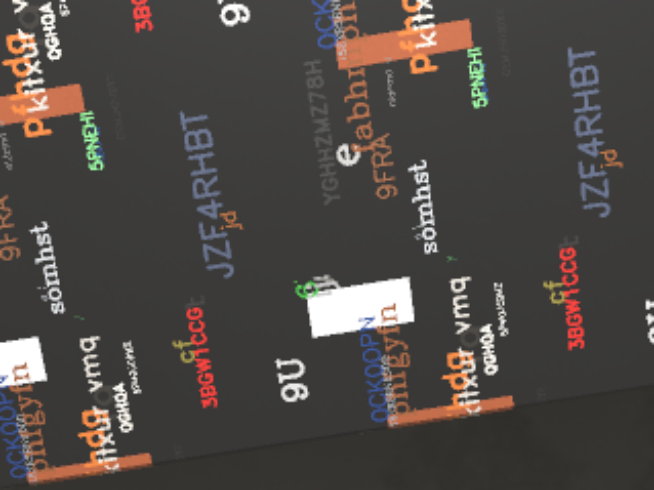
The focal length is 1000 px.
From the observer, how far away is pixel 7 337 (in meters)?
0.146

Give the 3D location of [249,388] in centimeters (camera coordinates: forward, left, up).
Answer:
(15.1, 1.2, -2.2)

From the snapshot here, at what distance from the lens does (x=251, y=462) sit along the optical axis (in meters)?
0.214

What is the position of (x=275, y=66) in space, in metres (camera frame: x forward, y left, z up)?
(0.144, 0.007, 0.025)

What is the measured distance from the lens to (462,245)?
151mm

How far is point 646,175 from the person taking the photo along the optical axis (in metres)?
0.152

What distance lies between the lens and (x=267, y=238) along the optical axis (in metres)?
0.148

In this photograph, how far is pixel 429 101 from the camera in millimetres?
147

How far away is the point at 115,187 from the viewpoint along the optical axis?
145 mm

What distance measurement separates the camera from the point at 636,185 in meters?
0.152

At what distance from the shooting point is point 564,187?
0.495ft
